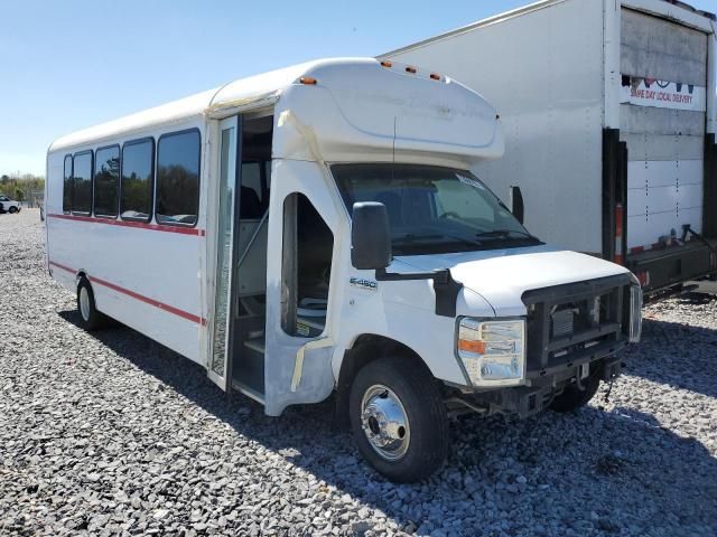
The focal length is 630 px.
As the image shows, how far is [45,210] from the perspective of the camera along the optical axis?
33.9 ft

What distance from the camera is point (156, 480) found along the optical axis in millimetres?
4109

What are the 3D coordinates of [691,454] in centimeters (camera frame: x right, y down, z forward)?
(234, 131, 441)

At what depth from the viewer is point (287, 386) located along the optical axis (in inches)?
180

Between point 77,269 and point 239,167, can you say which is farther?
point 77,269

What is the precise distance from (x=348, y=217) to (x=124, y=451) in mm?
2365

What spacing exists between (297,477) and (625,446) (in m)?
2.37

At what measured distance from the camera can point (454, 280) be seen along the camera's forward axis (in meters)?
3.57

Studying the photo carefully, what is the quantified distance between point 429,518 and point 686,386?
3.39m

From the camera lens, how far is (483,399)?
12.4 feet

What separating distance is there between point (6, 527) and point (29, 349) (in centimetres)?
452

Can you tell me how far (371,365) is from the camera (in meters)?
4.11

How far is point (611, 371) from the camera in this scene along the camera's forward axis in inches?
172

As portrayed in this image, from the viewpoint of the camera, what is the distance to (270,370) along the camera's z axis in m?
4.64

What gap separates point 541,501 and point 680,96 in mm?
5300

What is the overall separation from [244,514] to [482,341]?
1730 millimetres

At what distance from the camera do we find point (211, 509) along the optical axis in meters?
3.76

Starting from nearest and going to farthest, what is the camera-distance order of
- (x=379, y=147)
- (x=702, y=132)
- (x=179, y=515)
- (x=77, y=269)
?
(x=179, y=515) < (x=379, y=147) < (x=702, y=132) < (x=77, y=269)

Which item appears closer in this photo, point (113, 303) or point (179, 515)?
point (179, 515)

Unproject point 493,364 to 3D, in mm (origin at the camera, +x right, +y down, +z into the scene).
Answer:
(745, 529, 3469)

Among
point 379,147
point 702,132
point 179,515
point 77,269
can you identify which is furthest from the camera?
point 77,269

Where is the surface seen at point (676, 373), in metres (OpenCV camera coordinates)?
(3.10, 1.02, 6.14)

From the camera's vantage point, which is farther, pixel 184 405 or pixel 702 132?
pixel 702 132
